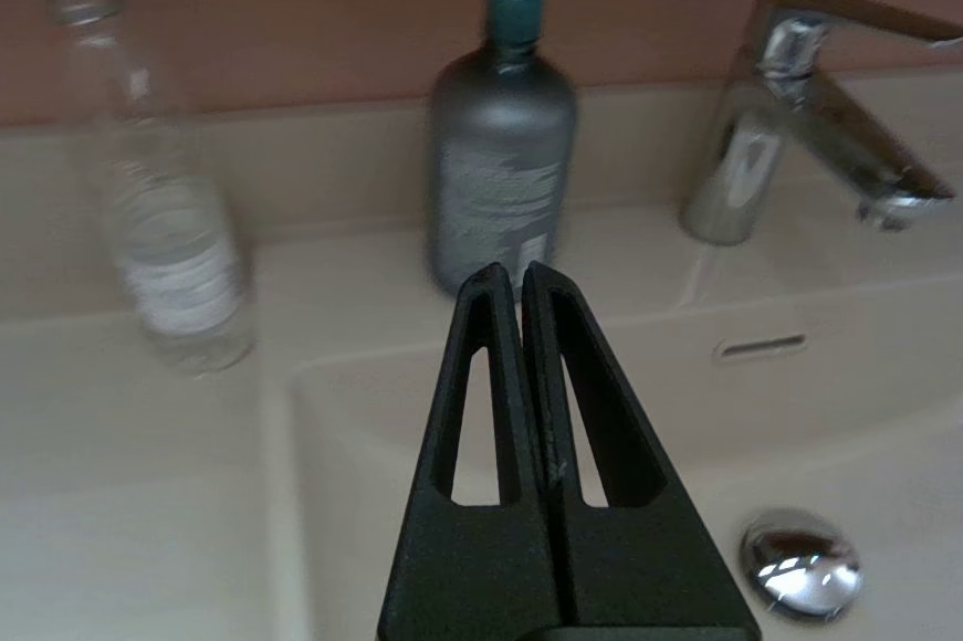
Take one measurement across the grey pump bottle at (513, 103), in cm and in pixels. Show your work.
True size ≈ 7.3 cm
Opposite edges: (429, 103), (576, 103)
Size in pixels = 576 - 429 = 147 px
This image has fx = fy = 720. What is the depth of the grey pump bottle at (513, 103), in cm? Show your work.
Distance = focal length · true size / size in pixels = 720 · 7.3 / 147 = 35.8 cm
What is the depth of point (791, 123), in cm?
37.4
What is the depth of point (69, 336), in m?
0.477
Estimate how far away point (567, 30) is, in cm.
42.9
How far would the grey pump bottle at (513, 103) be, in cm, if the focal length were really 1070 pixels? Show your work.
Distance = focal length · true size / size in pixels = 1070 · 7.3 / 147 = 53.1 cm
